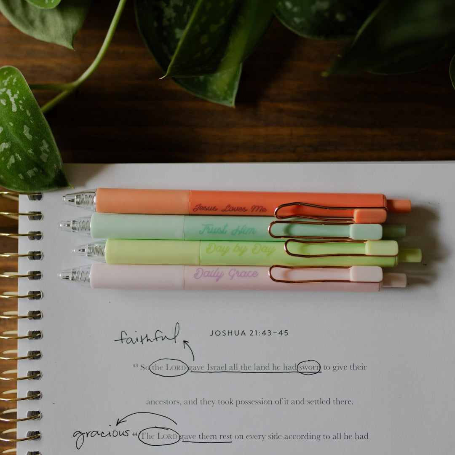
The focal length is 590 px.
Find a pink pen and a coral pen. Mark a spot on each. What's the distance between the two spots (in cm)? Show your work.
Pink pen: pixel (233, 277), depth ≈ 24.4 cm
Coral pen: pixel (238, 204), depth ≈ 24.3 cm
Offset across the image ≈ 3.0 cm
Depth offset = 24.4 − 24.3 = 0.1 cm
Distance = √(offset across the image² + depth offset²) = √(3.0² + 0.1²) = 3.0 cm
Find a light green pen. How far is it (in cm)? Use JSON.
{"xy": [245, 252], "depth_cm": 24.4}
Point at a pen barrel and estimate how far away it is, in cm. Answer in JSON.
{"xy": [219, 228], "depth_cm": 24.4}
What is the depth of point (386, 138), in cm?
25.8
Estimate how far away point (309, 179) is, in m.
0.252
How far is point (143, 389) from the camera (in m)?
0.249
